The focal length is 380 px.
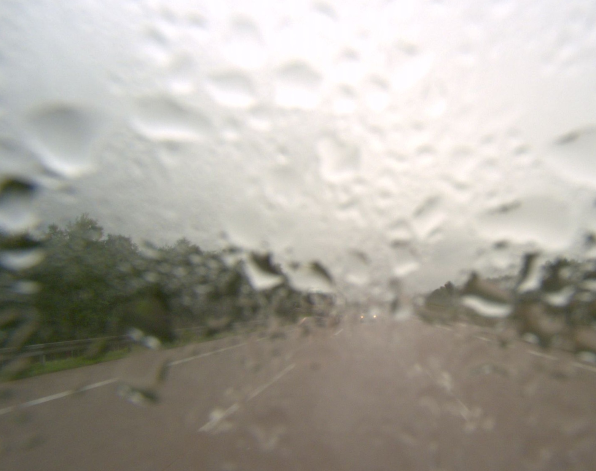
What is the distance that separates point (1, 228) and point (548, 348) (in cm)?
4791

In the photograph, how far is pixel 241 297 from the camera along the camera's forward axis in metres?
69.2

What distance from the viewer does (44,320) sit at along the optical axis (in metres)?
32.0

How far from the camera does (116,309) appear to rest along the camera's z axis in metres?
38.4

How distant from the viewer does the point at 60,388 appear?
9.63 metres

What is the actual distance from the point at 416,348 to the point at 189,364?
7.88m

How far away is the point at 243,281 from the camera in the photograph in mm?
73526

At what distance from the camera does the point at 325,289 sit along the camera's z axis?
34.8 meters

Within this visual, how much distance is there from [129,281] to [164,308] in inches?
322

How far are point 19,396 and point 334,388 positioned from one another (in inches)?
268

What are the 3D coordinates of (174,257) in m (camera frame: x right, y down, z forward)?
(-15.58, 3.40, 55.12)

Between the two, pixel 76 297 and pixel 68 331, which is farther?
pixel 76 297

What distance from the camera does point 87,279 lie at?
36706mm

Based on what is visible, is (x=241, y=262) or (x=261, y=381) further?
(x=241, y=262)

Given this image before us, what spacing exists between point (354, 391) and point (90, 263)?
121 ft

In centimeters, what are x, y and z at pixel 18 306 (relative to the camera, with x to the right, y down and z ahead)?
(-1920, 541, 3116)

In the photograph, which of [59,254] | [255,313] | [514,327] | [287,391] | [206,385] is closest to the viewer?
[287,391]

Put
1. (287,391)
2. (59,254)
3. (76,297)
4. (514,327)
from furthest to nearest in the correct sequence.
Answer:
(76,297) → (59,254) → (514,327) → (287,391)

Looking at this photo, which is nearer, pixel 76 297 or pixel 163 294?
pixel 76 297

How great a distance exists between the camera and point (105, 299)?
1481 inches

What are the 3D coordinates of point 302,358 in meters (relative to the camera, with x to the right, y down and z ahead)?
(0.17, 4.07, 12.50)

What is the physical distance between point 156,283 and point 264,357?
37.6 metres

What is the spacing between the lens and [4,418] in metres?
7.10
